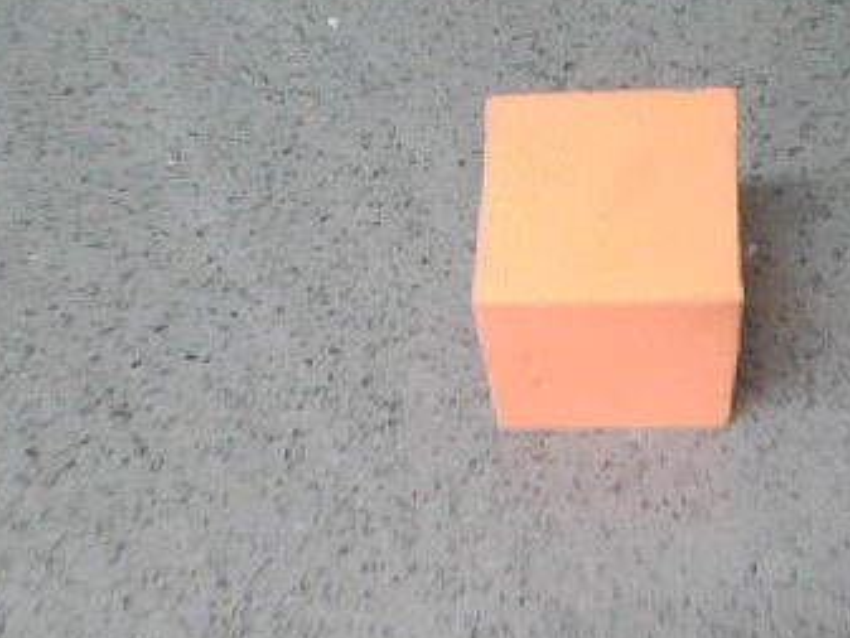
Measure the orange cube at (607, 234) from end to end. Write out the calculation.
Physical size ≈ 8.1 cm
Opposite edges: (605, 93), (611, 424)
Apparent size = √((611 − 605)² + (424 − 93)²) = 331 px
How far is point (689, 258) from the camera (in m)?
0.273
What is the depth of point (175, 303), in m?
0.358
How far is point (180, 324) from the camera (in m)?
0.355
